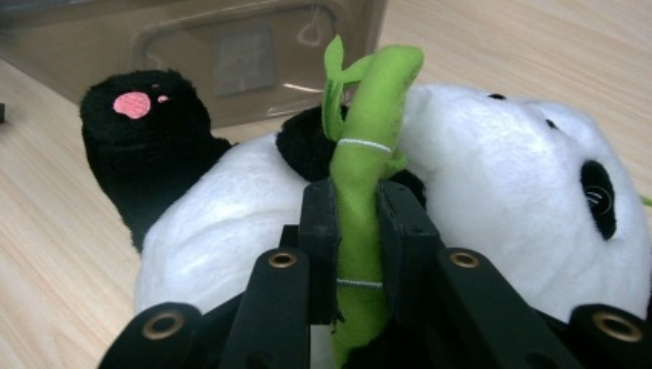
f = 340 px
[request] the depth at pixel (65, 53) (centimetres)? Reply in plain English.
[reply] Along the camera's viewing axis, pixel (65, 53) is 15.4 cm out.
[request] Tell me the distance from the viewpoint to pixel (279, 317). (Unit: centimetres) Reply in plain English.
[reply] The camera is separated from pixel (279, 317) by 5.4 cm.
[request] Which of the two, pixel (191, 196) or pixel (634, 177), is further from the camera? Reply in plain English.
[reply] Of pixel (191, 196) and pixel (634, 177), the more distant from the viewpoint is pixel (634, 177).
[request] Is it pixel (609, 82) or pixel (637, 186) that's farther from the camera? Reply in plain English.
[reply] Out of pixel (609, 82) and pixel (637, 186), the one further from the camera is pixel (609, 82).
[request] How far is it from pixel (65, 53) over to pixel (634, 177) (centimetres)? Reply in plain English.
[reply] The estimated distance from pixel (634, 177) to pixel (65, 53) is 33.7 cm.
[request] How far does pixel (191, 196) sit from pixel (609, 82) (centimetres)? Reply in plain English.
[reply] The 3D distance between pixel (609, 82) and pixel (191, 196) comes to 30.7 cm.
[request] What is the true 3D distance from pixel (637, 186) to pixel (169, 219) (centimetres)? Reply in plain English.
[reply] The estimated distance from pixel (169, 219) to pixel (637, 186) is 27.7 cm.
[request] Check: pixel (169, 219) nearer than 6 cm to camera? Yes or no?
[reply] No
